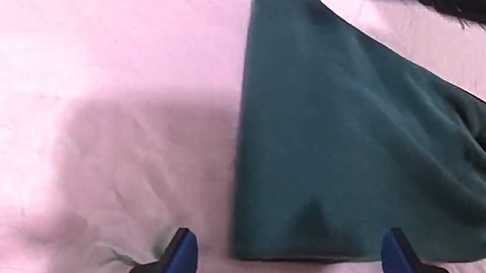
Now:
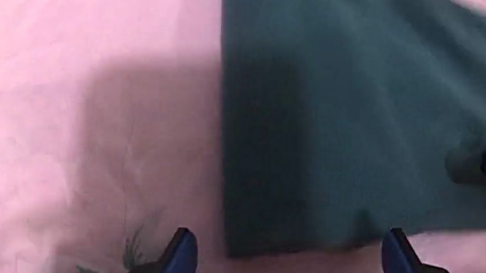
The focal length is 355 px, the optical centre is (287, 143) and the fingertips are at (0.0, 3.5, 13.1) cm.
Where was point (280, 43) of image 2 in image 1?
[288, 95]
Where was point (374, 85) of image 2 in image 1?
[359, 139]
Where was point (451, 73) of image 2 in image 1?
[419, 136]
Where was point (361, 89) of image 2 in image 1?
[348, 140]
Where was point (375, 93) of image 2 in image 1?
[359, 145]
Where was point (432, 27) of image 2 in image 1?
[410, 97]
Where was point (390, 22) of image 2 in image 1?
[377, 89]
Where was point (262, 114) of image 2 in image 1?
[270, 149]
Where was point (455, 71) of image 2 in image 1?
[423, 134]
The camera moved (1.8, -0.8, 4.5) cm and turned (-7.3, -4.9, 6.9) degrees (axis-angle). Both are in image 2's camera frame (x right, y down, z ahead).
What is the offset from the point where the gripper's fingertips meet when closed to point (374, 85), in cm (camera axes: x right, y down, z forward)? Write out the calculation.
Match in image 1: (359, 139)
Lens distortion: too large to triangulate
Estimated depth ≈ 17.0 cm
Right of the camera ≈ 4.3 cm
Down from the camera ≈ -2.9 cm
Offset = (right, down, depth) − fingertips = (4.3, -2.9, 17.0) − (0.0, 3.5, 13.1) = (4.3, -6.4, 3.9) cm
Between the fingers? no
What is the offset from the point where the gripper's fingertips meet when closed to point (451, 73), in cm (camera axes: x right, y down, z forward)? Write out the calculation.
Match in image 1: (419, 136)
Lens distortion: too large to triangulate
Estimated depth ≈ 19.1 cm
Right of the camera ≈ 9.7 cm
Down from the camera ≈ -4.1 cm
Offset = (right, down, depth) − fingertips = (9.7, -4.1, 19.1) − (0.0, 3.5, 13.1) = (9.7, -7.6, 6.0) cm
Between the fingers? no
